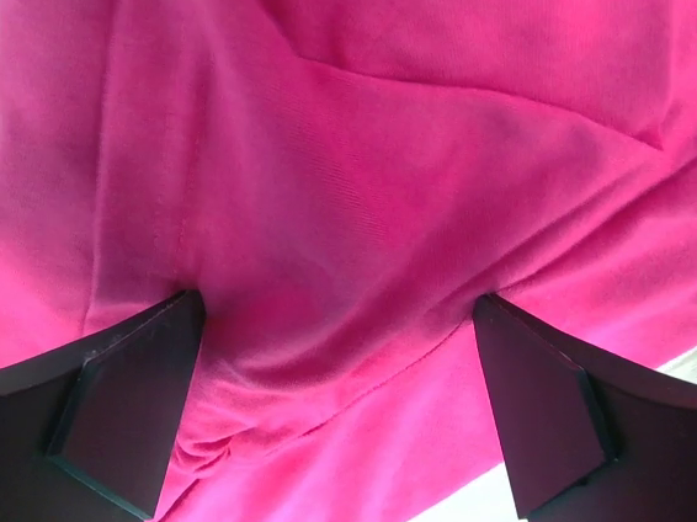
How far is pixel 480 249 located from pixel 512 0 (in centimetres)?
5.9

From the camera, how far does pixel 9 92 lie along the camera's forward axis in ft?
0.350

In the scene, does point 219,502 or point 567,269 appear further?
point 219,502

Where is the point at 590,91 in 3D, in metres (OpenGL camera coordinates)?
(0.055, 0.039, -0.109)

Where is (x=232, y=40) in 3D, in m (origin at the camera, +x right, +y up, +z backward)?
(-0.024, 0.046, -0.099)

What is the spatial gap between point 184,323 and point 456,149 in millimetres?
86

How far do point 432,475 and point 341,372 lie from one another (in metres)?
0.097

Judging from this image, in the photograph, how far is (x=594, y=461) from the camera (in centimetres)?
8.1

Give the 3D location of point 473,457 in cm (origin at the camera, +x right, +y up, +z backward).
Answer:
(5.2, -8.2, -20.3)

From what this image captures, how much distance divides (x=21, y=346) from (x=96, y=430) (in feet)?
0.263

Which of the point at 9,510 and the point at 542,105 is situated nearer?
the point at 9,510

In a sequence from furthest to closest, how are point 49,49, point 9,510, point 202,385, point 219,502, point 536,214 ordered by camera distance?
point 219,502 → point 202,385 → point 536,214 → point 49,49 → point 9,510

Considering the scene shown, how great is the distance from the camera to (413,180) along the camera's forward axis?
0.395ft

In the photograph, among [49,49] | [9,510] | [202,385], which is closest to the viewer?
[9,510]

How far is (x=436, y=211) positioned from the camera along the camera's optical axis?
0.408ft

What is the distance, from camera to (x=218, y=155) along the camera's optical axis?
118 mm

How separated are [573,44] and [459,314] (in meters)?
0.078

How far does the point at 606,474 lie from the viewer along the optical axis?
7.8 centimetres

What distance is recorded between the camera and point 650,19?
99mm

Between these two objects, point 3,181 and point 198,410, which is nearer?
point 3,181

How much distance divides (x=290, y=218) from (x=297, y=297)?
2.6 cm

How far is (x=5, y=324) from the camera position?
0.143 meters

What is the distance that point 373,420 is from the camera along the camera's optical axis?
183 mm
